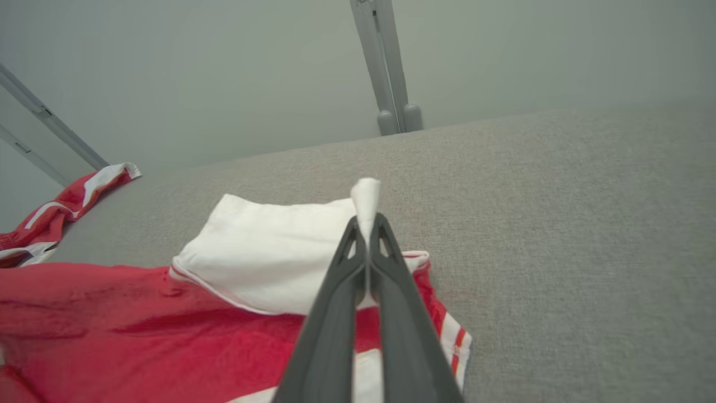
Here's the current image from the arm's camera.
<question>How far does the red cloth at pixel (x=140, y=330) lie from the point of view of this shot (cm)? Just the number.</question>
<answer>22.0</answer>
<question>Which lies at a shorter distance from the camera: pixel (x=529, y=165) or pixel (x=416, y=48)?</question>
<answer>pixel (x=529, y=165)</answer>
<question>Which sits further from the lens, pixel (x=483, y=205) or pixel (x=612, y=116)?</question>
<answer>pixel (x=612, y=116)</answer>
<question>Is it pixel (x=428, y=173) or pixel (x=616, y=210) that's closer to the camera?</question>
<answer>pixel (x=616, y=210)</answer>
